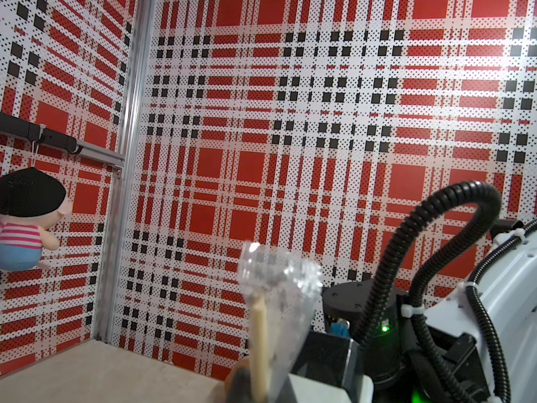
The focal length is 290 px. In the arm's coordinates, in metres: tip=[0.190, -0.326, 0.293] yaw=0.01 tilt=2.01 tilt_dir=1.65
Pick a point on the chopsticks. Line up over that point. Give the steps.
Chopsticks: pixel (260, 343)
Going straight down, the gripper lands: below the image
Offset right in the image: about -0.002 m
Offset up in the image: about -0.026 m, after correcting for the viewing angle (in raw pixels, the point is above the landing spot)
Image right, in the arm's axes = (cos(yaw), sin(yaw)) = (cos(0.01), sin(0.01)) = (1.000, 0.010)
Image up, in the arm's axes = (-sin(yaw), cos(yaw)) = (-0.010, 1.000)
Move = offset right * image right + offset up * image up = -0.002 * (1.000, 0.010) + (-0.026) * (-0.010, 1.000) = (-0.002, -0.026) m
New position = tip + move = (0.190, -0.326) + (-0.002, -0.026) = (0.188, -0.352) m
Distance to move = sqrt((-0.002)^2 + (-0.026)^2) = 0.026 m
Lined up already (within 0.02 m)? 0.026 >= 0.02, so no
